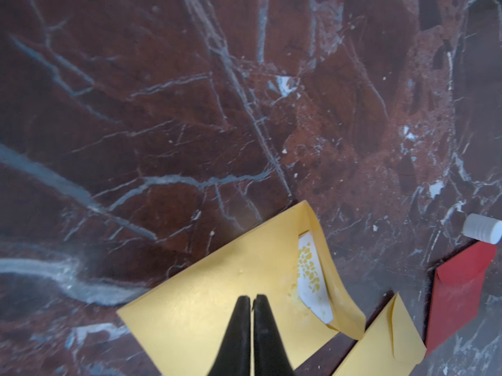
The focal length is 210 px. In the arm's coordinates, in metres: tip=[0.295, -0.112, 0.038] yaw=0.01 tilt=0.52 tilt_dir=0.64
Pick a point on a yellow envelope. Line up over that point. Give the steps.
Yellow envelope: pixel (212, 313)
Where the gripper would land: (232, 275)
Error right in the picture ~ -0.011 m
Error up in the picture ~ -0.019 m
Picture right, in the arm's axes = (cos(yaw), sin(yaw)) = (cos(0.01), sin(0.01)) = (1.000, 0.010)
Picture up, in the arm's axes = (-sin(yaw), cos(yaw)) = (-0.010, 1.000)
Move = error right * picture right + error up * picture up = -0.011 * (1.000, 0.010) + (-0.019) * (-0.010, 1.000) = (-0.011, -0.019) m
New position = tip + move = (0.295, -0.112) + (-0.011, -0.019) = (0.284, -0.131) m
Length of the move = sqrt((-0.011)**2 + (-0.019)**2) = 0.022 m
Lined up before moving (within 0.02 m)? 0.022 >= 0.02, so no
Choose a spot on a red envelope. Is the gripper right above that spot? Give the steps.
Red envelope: pixel (457, 292)
Where the gripper would land: (232, 275)
Error right in the picture ~ 0.258 m
Error up in the picture ~ -0.082 m
Picture right, in the arm's axes = (cos(yaw), sin(yaw)) = (cos(0.01), sin(0.01)) = (1.000, 0.010)
Picture up, in the arm's axes = (-sin(yaw), cos(yaw)) = (-0.010, 1.000)
Move = error right * picture right + error up * picture up = 0.258 * (1.000, 0.010) + (-0.082) * (-0.010, 1.000) = (0.259, -0.079) m
New position = tip + move = (0.295, -0.112) + (0.259, -0.079) = (0.554, -0.191) m
Length of the move = sqrt(0.259**2 + (-0.079)**2) = 0.271 m
Lined up (within 0.02 m)? 0.271 >= 0.02, so no
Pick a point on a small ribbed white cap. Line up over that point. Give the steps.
Small ribbed white cap: pixel (483, 227)
Where the gripper would land: (232, 275)
Error right in the picture ~ 0.255 m
Error up in the picture ~ -0.008 m (measured in the arm's xy plane; from this camera angle, the point appears above the landing spot)
Picture right, in the arm's axes = (cos(yaw), sin(yaw)) = (cos(0.01), sin(0.01)) = (1.000, 0.010)
Picture up, in the arm's axes = (-sin(yaw), cos(yaw)) = (-0.010, 1.000)
Move = error right * picture right + error up * picture up = 0.255 * (1.000, 0.010) + (-0.008) * (-0.010, 1.000) = (0.255, -0.005) m
New position = tip + move = (0.295, -0.112) + (0.255, -0.005) = (0.550, -0.117) m
Length of the move = sqrt(0.255**2 + (-0.005)**2) = 0.255 m
Lined up before moving (within 0.02 m)? 0.255 >= 0.02, so no
